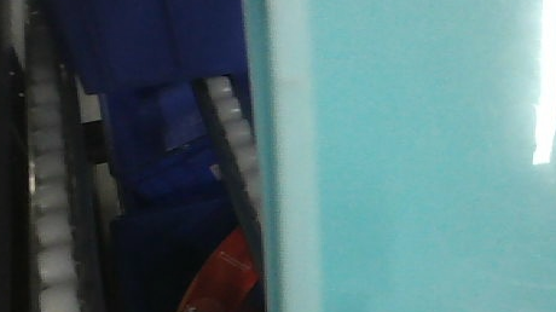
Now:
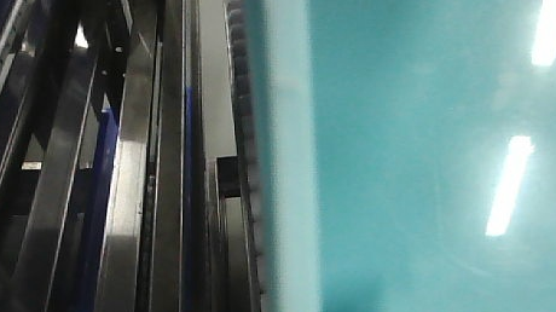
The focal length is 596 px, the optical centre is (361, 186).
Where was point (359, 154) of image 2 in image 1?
[356, 152]
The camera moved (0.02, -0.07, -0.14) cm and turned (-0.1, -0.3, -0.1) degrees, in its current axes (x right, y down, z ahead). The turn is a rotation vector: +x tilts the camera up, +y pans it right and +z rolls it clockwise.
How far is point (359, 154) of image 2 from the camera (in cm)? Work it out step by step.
Match in image 1: (356, 152)
Lens distortion: small
Corrected for the turn = (356, 152) rotated by (0.1, 0.3, 0.1) degrees = (359, 151)
Disparity in y = 151 - 154 = -3 px, too small to triangulate
Depth by eye: about 17.0 cm
